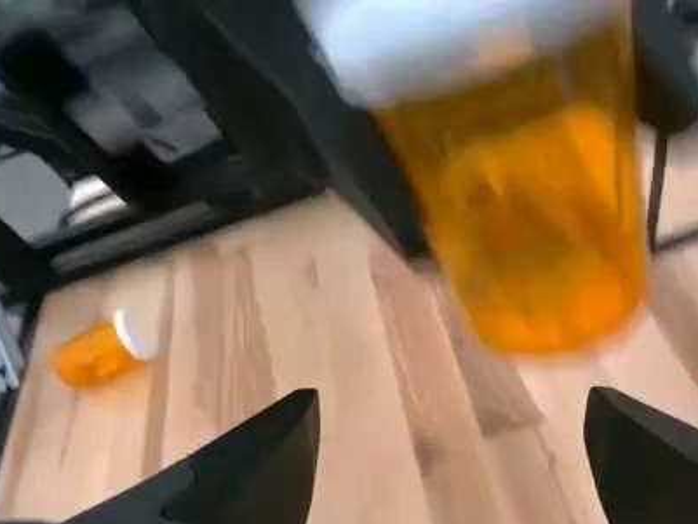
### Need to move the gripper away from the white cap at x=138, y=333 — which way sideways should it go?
right

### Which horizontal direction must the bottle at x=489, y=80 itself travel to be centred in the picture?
left

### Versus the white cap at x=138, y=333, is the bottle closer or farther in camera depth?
closer

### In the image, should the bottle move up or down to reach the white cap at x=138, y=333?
down

